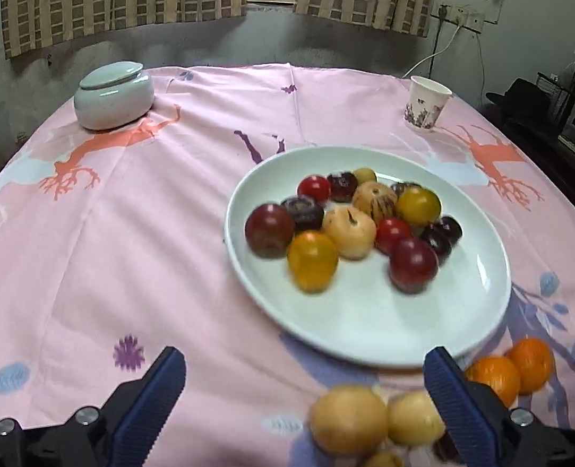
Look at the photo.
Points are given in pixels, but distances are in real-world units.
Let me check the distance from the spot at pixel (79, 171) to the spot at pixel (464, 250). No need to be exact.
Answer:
0.46 metres.
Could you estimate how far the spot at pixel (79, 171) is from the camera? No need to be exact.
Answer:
0.35 metres.
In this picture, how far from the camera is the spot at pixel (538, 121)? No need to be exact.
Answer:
0.95 metres.
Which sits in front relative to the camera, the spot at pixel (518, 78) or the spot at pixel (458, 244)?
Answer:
The spot at pixel (458, 244).
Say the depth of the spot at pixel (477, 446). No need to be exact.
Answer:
0.06 metres.
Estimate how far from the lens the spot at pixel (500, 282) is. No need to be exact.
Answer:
0.24 metres.
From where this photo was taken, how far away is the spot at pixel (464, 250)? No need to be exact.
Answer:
0.29 metres.
